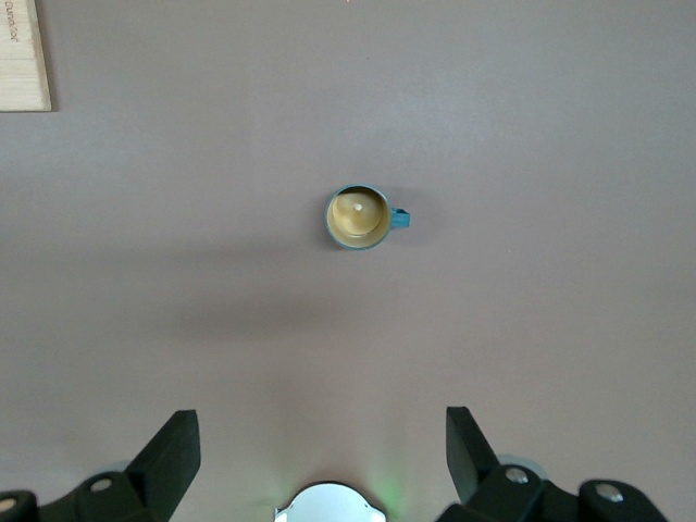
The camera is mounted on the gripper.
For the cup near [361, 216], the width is 9.1 centimeters.
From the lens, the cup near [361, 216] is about 59.1 centimeters away.
